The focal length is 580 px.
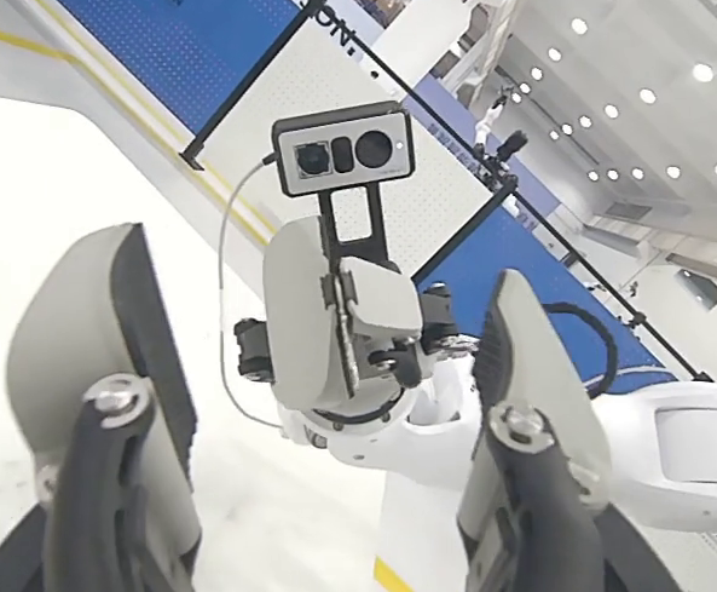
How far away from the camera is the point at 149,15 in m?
3.30

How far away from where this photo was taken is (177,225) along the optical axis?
719mm

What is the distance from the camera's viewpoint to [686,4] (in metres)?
4.88

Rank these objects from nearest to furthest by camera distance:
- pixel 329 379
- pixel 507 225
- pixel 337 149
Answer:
pixel 329 379 < pixel 337 149 < pixel 507 225

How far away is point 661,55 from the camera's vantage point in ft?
17.87

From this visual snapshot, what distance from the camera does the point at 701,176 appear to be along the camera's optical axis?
629.4 cm

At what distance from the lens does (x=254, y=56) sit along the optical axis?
3.29 m

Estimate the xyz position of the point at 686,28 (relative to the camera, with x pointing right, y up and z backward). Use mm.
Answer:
(2888, 2351, -5030)

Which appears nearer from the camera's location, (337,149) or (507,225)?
(337,149)

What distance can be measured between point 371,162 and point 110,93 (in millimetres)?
3584

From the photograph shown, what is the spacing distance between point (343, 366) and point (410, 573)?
6.707 feet

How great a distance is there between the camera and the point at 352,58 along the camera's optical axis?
3207 mm

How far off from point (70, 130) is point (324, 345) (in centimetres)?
64.1

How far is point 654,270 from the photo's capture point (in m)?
5.88

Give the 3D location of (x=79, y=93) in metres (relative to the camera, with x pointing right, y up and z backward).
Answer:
(-1.480, 1.070, -2.954)

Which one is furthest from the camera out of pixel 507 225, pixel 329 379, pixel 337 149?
pixel 507 225

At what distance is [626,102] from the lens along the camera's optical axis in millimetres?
6200

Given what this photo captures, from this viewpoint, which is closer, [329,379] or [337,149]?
[329,379]

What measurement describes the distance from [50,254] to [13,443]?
0.20 meters

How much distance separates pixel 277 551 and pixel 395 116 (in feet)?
1.08

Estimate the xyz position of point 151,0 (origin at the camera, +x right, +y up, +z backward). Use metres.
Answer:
(-1.214, 1.734, -3.276)
